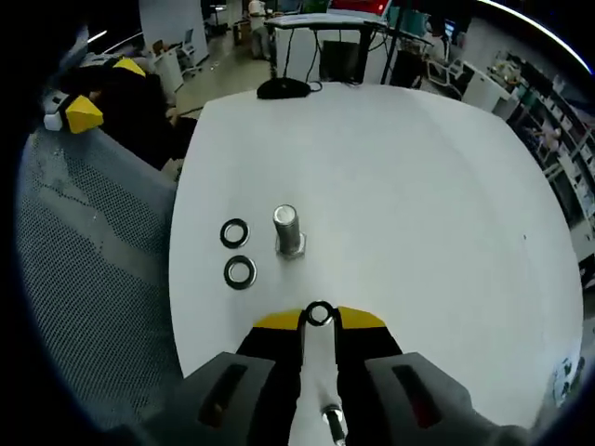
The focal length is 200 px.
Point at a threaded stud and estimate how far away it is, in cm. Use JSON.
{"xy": [287, 230], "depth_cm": 15.8}
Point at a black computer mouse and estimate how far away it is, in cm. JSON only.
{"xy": [284, 88], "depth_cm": 34.0}
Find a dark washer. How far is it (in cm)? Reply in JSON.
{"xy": [235, 232], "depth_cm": 21.7}
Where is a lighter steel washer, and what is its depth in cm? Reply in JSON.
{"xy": [241, 272], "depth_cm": 19.7}
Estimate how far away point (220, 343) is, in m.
0.160
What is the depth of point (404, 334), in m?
0.169
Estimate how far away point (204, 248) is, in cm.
20.7
